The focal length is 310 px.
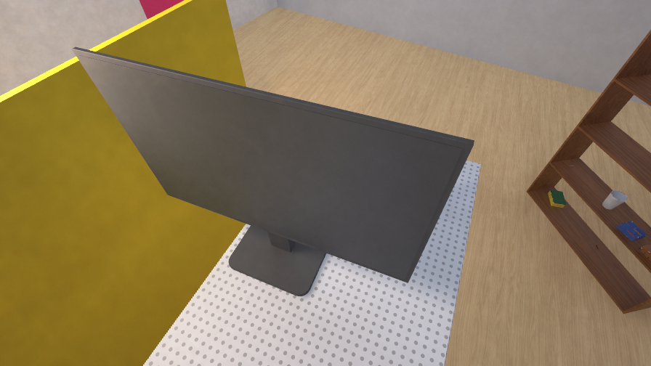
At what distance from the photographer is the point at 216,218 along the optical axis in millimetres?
1281

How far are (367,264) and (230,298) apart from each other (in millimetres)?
330

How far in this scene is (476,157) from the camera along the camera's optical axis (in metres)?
2.264

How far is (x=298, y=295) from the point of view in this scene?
71.1cm

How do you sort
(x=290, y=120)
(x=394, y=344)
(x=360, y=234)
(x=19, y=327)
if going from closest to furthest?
(x=290, y=120) < (x=360, y=234) < (x=394, y=344) < (x=19, y=327)

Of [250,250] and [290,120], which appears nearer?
[290,120]

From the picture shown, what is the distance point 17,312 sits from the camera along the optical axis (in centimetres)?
68.1

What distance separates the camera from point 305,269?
0.747 meters

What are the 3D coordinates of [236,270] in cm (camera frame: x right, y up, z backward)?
(-21.7, -21.3, -75.2)

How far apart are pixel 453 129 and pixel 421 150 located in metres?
2.320

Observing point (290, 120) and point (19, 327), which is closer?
point (290, 120)

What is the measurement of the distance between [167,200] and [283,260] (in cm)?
48.5

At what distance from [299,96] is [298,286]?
2330 millimetres

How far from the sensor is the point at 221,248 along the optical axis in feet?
4.551

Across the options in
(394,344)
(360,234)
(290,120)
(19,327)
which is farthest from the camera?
(19,327)

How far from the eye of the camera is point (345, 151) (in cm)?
42.4

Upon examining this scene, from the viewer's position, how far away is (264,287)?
0.729m

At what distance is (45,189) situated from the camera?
2.156ft

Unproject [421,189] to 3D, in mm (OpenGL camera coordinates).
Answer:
(130, -9, -421)

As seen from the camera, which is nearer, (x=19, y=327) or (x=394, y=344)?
(x=394, y=344)

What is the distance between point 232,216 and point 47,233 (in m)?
0.403

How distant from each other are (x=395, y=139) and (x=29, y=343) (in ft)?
3.156

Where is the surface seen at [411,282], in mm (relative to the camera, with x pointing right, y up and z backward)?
(204, -237, -731)
